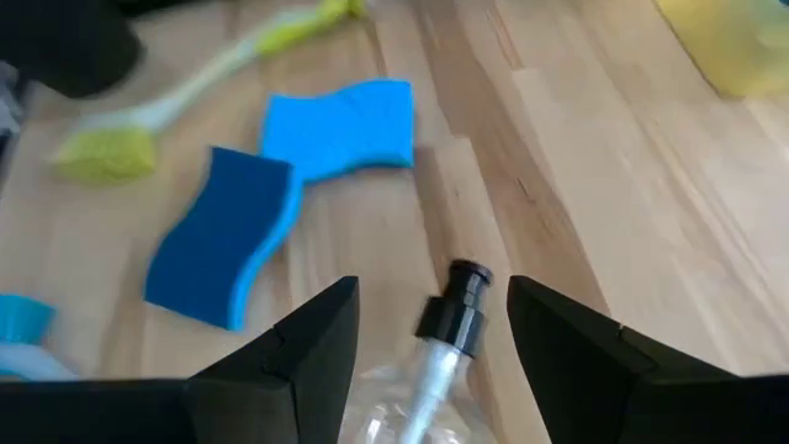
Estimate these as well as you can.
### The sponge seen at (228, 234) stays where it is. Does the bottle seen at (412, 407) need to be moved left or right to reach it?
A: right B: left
B: left

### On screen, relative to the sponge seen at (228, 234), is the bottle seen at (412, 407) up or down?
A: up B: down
B: down

